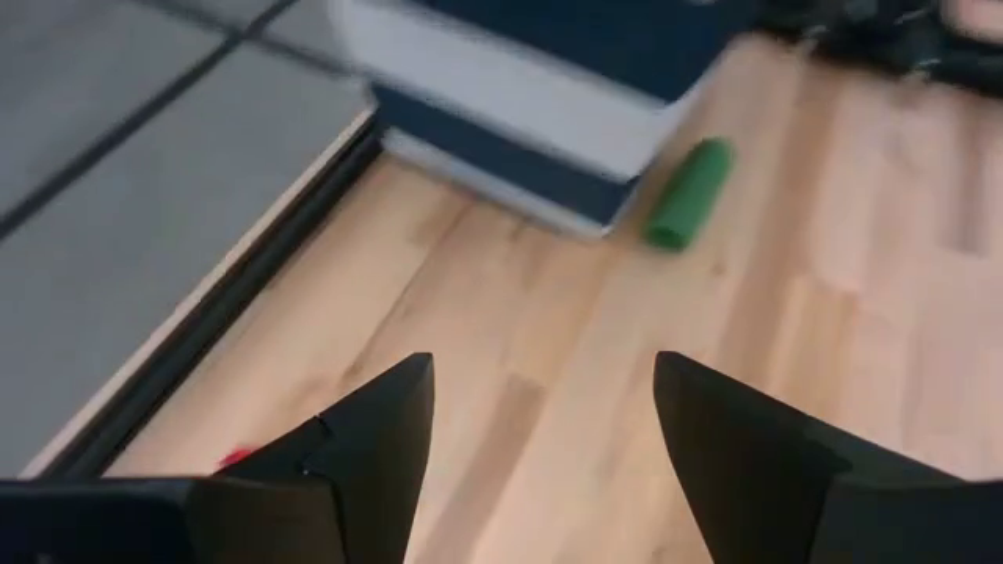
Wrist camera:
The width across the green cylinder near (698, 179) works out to 3.9 cm.
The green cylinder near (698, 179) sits 41.2 cm from the camera.
